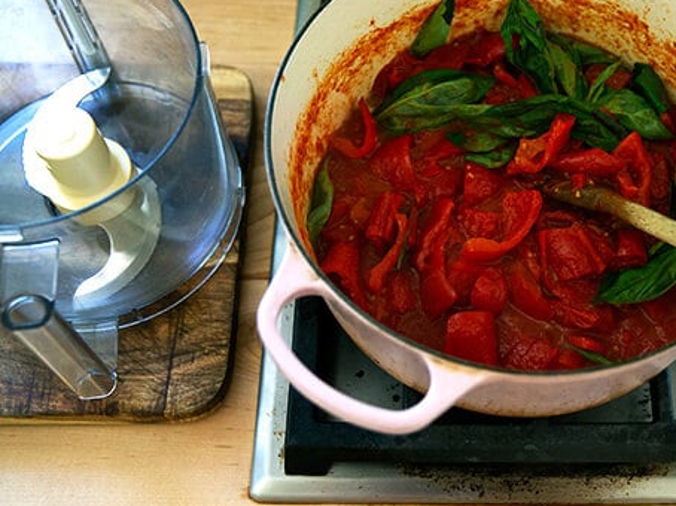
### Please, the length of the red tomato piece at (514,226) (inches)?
About 2.2 inches, I think.

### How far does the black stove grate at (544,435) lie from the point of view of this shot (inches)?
About 32.6 inches.

